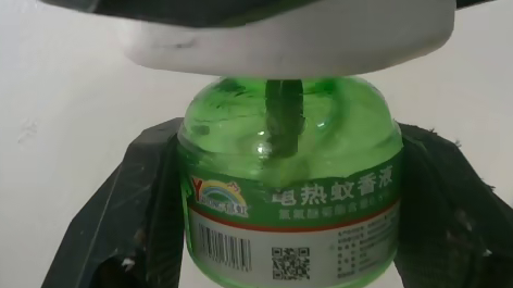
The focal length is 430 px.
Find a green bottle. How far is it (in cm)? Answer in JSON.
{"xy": [290, 162], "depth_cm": 6.7}
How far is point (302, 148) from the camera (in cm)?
6.8
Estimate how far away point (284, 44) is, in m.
0.054
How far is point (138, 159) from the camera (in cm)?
7.3
